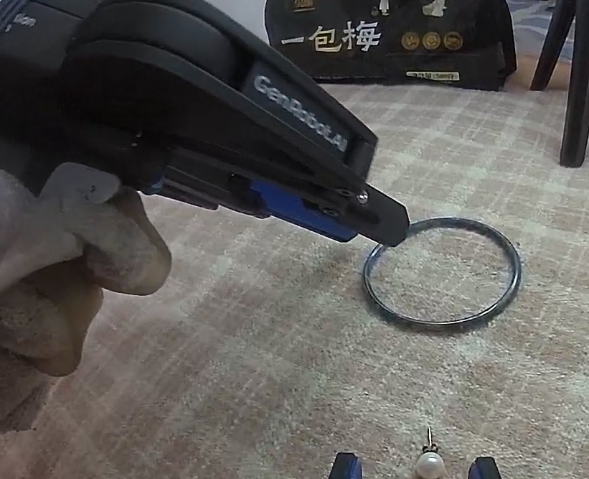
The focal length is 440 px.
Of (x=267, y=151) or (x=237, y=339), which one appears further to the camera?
(x=237, y=339)

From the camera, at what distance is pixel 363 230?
0.176 meters

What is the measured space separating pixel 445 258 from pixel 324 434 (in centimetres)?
9.8

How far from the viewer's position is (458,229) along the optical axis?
0.678ft

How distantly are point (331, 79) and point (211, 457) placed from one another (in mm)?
388

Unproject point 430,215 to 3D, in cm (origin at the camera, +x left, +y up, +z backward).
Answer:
(-6.9, 1.4, -22.2)

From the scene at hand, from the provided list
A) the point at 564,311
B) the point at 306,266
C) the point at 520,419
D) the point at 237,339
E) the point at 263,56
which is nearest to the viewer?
the point at 263,56

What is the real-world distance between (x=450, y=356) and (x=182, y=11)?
141 millimetres

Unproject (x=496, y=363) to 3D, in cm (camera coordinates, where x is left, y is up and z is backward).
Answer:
(-7.3, -4.4, -14.3)

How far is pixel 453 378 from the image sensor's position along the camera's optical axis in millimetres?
144

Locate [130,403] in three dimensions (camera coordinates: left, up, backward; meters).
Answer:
(0.079, -0.070, -0.186)

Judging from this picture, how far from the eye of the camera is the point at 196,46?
8.2cm

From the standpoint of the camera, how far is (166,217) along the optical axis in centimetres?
30.4

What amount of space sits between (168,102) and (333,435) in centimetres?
11.8

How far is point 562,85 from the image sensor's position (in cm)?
32.6

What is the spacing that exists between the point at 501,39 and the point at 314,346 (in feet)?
0.990

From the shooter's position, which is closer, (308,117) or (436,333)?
(308,117)

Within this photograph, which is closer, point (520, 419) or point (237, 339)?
point (520, 419)

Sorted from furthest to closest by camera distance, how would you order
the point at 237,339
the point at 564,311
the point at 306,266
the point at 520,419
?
the point at 306,266
the point at 237,339
the point at 564,311
the point at 520,419

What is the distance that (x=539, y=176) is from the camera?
0.226m

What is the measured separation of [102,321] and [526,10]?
2.733 ft

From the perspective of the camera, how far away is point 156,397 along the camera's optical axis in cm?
18.4

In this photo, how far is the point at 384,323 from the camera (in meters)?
0.175
